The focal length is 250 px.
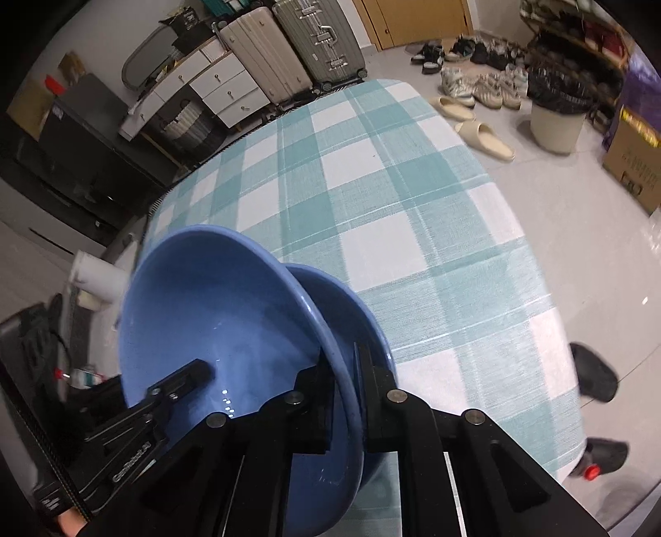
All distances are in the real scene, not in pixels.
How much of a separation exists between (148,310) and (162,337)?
2.4 cm

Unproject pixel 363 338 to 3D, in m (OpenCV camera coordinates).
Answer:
(0.013, 0.032, 0.155)

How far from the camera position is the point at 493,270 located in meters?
0.204

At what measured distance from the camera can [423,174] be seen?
0.876 feet

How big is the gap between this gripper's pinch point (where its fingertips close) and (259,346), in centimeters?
7.1

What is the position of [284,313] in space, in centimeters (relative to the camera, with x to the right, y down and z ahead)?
(-3.5, 1.7, 15.4)

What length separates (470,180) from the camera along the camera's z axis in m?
0.242

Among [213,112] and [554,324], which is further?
[213,112]

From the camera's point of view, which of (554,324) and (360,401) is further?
(554,324)

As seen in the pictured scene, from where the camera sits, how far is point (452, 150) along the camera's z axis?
0.864 ft

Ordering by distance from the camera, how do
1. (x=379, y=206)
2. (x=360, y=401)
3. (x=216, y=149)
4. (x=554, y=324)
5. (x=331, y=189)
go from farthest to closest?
(x=216, y=149), (x=331, y=189), (x=379, y=206), (x=554, y=324), (x=360, y=401)

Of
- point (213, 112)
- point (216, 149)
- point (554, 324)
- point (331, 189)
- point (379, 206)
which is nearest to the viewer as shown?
point (554, 324)

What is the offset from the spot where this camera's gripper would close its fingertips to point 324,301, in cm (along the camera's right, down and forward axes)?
(-1.2, -2.7, 3.2)

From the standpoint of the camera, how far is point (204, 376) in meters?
0.156

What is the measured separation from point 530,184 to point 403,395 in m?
0.928

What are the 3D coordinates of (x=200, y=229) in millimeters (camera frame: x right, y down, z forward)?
(-65, -26, 102)

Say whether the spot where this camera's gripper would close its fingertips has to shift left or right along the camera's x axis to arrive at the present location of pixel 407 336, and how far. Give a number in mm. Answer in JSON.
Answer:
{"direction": "right", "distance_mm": 57}

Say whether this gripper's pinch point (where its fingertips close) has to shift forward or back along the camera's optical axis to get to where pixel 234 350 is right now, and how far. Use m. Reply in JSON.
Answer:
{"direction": "forward", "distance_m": 0.042}

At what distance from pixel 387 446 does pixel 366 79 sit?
1.752 metres

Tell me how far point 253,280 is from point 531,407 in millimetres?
238

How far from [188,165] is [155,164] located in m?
0.313

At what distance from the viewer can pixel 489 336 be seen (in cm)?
18.8

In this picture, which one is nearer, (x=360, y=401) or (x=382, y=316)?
(x=360, y=401)

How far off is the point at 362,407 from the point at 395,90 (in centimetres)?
48.6

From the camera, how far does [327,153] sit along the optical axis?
0.339 metres

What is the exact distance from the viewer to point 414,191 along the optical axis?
0.864 feet

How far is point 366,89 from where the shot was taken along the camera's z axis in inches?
14.93
